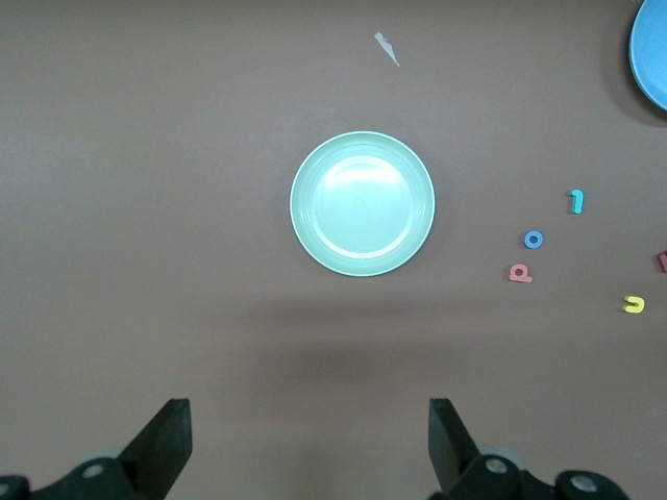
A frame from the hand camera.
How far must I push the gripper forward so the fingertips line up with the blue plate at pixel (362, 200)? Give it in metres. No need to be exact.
That'd be 0.41 m.
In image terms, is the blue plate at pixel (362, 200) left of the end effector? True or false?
false
